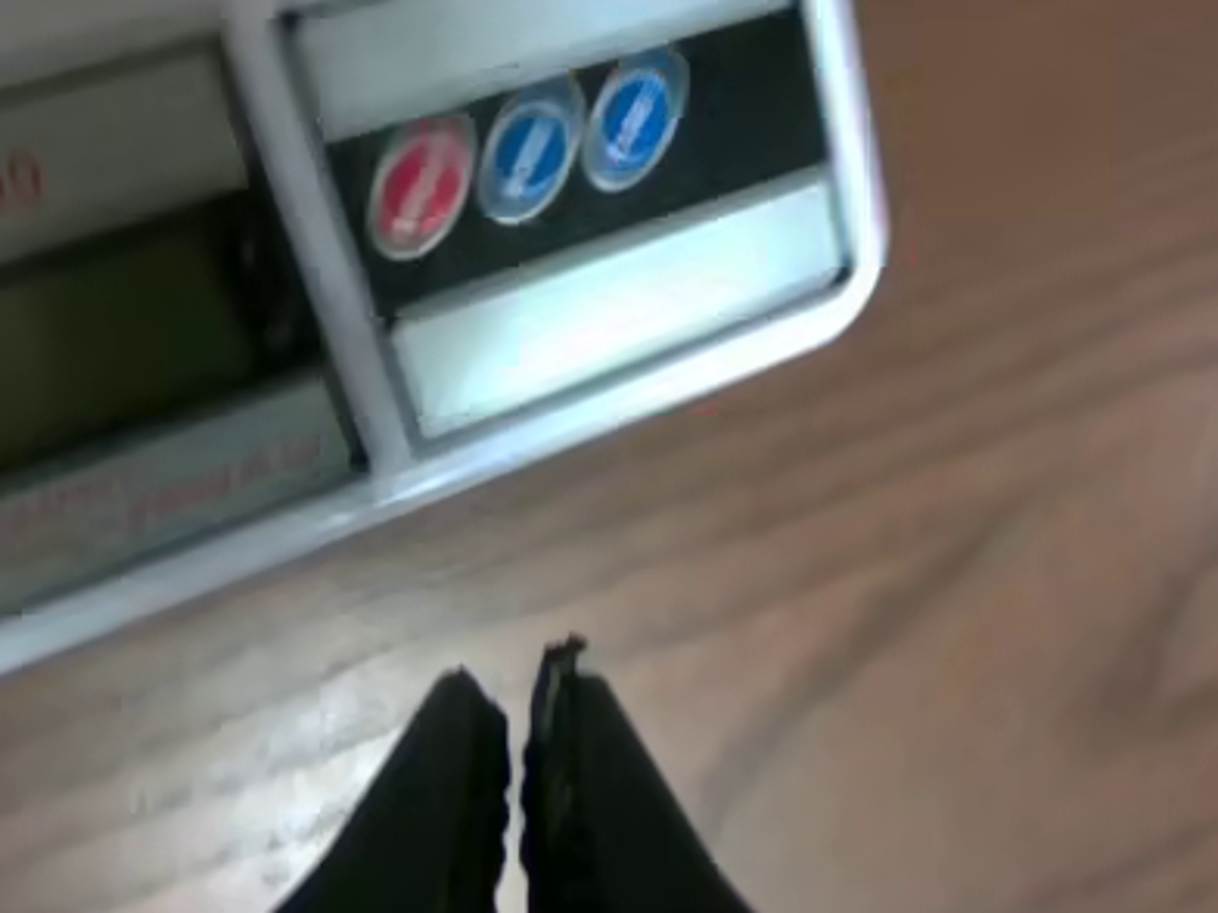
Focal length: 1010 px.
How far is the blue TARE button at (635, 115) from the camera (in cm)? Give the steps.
True span ≈ 2.0 cm
Endpoints: (605, 191), (663, 47)
Span in pixels = √((663 − 605)² + (191 − 47)²) = 155 px
Depth = focal length × true span ÷ span in pixels = 1010 × 2.0 ÷ 155 = 13.0 cm
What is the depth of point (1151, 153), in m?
0.176
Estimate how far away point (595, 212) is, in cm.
12.9
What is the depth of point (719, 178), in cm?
13.4
